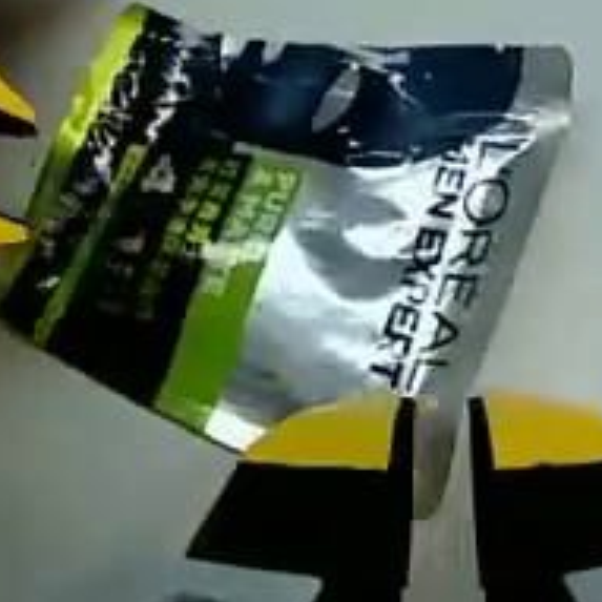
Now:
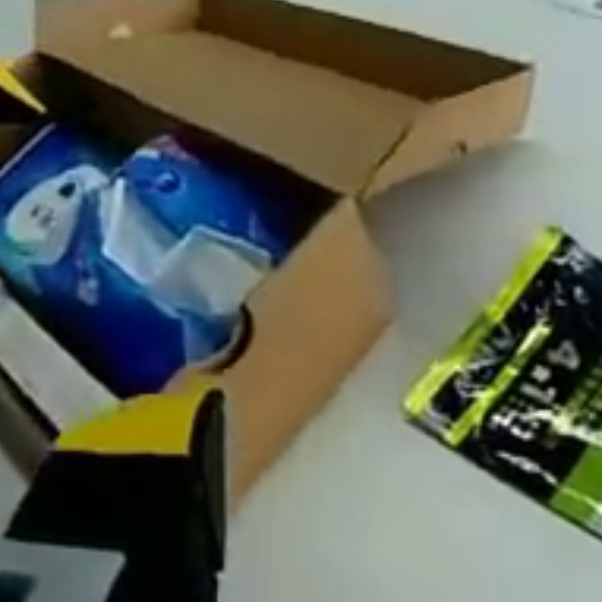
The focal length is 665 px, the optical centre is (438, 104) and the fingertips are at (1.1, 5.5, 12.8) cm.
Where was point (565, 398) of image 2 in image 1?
[160, 232]
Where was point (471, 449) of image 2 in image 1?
[60, 345]
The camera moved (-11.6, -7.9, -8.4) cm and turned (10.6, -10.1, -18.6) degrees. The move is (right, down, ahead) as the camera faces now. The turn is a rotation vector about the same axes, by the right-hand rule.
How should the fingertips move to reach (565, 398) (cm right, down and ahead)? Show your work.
In image 1: (160, 232)
Lens distortion: too large to triangulate
Estimated depth ≈ 26.2 cm
Right of the camera ≈ 5.5 cm
Down from the camera ≈ 12.7 cm
Offset = (right, down, depth) − fingertips = (5.5, 12.7, 26.2) − (1.1, 5.5, 12.8) = (4.4, 7.2, 13.4) cm
Between the fingers? no
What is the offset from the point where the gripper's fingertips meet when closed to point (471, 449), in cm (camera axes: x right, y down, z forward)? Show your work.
In image 1: (60, 345)
Lens distortion: too large to triangulate
Estimated depth ≈ 25.1 cm
Right of the camera ≈ 1.4 cm
Down from the camera ≈ 14.4 cm
Offset = (right, down, depth) − fingertips = (1.4, 14.4, 25.1) − (1.1, 5.5, 12.8) = (0.3, 8.9, 12.3) cm
Between the fingers? no
